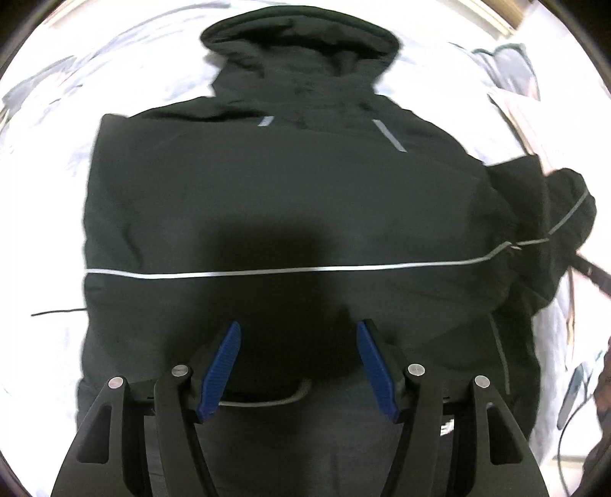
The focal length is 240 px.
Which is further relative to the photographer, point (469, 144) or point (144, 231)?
point (469, 144)

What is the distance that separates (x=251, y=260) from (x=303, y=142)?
0.108m

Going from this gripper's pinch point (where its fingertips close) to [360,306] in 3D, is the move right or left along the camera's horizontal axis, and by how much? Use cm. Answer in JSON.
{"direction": "right", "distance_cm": 3.9}

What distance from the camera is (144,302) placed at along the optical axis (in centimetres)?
13.2

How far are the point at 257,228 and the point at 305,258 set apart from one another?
0.039 meters

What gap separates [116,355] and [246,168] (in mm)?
172

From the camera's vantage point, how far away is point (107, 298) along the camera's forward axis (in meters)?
0.127

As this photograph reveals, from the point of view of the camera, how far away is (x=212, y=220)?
0.512ft

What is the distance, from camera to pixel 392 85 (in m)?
0.266

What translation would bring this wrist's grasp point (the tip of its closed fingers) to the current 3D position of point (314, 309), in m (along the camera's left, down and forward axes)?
(-0.008, -0.003, 0.016)

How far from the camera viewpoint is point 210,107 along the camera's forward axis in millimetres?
175

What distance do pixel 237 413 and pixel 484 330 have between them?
0.693 feet

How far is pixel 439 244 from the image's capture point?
6.88 inches

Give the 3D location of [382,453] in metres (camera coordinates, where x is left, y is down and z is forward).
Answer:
(-0.058, 0.141, 0.120)

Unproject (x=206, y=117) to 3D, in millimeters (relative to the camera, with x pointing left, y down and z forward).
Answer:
(89, -131, 176)

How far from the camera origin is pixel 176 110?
169mm

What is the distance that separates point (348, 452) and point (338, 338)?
86mm

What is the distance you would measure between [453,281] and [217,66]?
0.383 metres

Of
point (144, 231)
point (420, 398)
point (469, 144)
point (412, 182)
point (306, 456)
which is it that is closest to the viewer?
point (420, 398)

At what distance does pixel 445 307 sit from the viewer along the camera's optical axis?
16.0 centimetres

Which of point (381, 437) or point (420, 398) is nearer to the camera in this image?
point (420, 398)

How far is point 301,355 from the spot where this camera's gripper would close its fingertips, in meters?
0.025

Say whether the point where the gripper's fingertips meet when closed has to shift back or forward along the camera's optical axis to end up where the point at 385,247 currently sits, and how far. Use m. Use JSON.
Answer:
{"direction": "forward", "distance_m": 0.036}

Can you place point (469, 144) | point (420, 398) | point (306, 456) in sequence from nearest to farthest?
point (420, 398) → point (306, 456) → point (469, 144)

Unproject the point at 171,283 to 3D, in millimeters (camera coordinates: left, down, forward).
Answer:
(88, 16, 139)

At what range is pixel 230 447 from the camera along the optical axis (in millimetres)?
111
